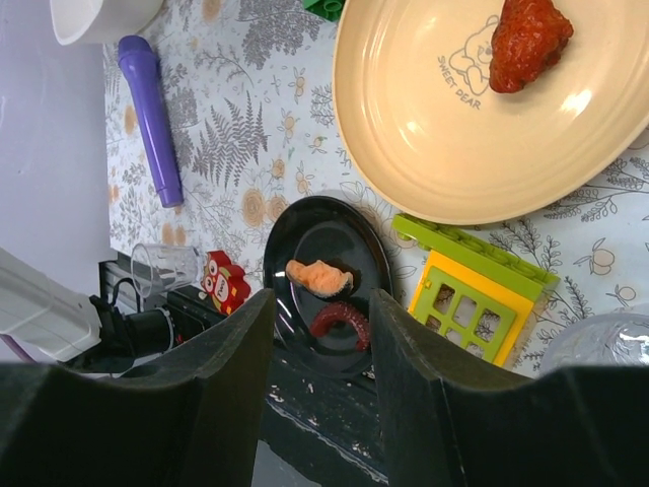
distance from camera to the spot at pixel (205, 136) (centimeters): 47.1
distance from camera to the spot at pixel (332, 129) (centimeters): 32.7
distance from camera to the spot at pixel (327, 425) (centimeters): 36.7
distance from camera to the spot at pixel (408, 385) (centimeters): 7.9
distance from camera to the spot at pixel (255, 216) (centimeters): 41.4
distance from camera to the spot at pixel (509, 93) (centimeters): 22.4
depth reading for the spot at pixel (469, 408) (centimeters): 4.7
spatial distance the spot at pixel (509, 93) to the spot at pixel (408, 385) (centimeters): 20.5
